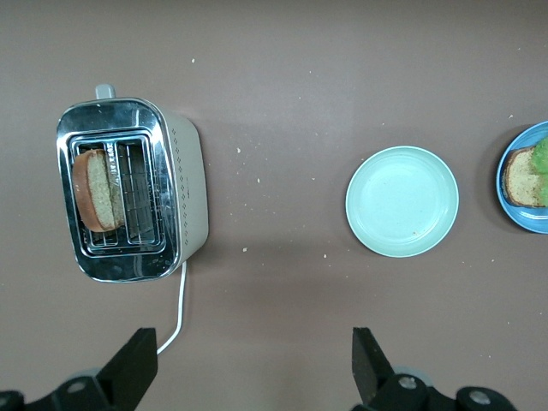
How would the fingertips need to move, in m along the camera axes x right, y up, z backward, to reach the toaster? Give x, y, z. (-0.155, 0.148, -0.264)
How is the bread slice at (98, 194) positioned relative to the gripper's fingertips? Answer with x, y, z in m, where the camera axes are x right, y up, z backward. (-0.211, 0.080, -0.243)
